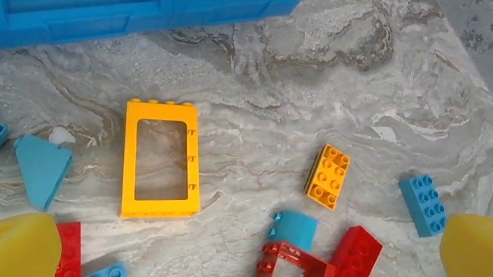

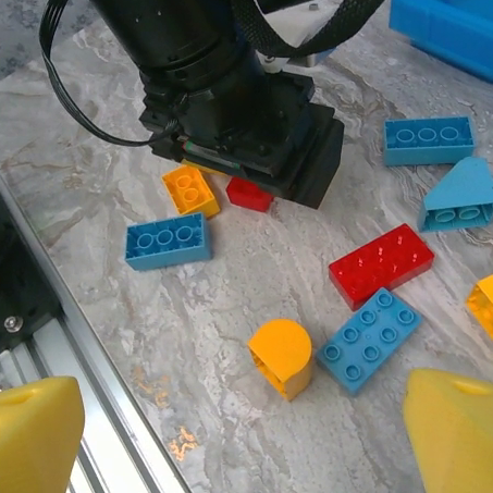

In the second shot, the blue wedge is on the right.
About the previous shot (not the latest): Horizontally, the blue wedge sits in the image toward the left.
